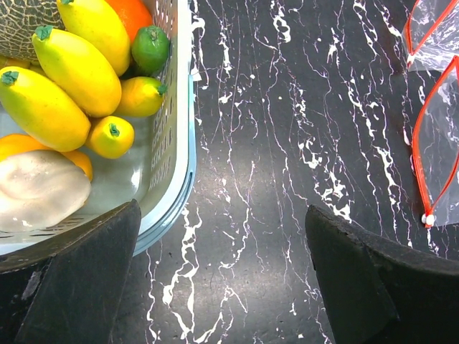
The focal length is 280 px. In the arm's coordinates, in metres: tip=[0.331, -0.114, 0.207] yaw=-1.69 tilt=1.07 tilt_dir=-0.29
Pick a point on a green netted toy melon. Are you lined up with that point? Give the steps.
Green netted toy melon: at (21, 16)
Going straight down, the gripper lands at: (175, 216)
Error right in the picture ≈ -0.123 m
Error up in the picture ≈ 0.125 m
Picture right, in the arm's axes = (cos(yaw), sin(yaw)) = (cos(-1.69), sin(-1.69)) = (-0.119, -0.993)
Picture up, in the arm's axes = (-sin(yaw), cos(yaw)) = (0.993, -0.119)
Move = error right * picture right + error up * picture up = -0.123 * (-0.119, -0.993) + 0.125 * (0.993, -0.119) = (0.139, 0.107) m
Target = tip + move = (0.331, -0.114) + (0.139, 0.107) = (0.470, -0.007) m
Distance to move = sqrt(0.139^2 + 0.107^2) = 0.175 m
Lined up (within 0.02 m)? 0.175 >= 0.02, so no
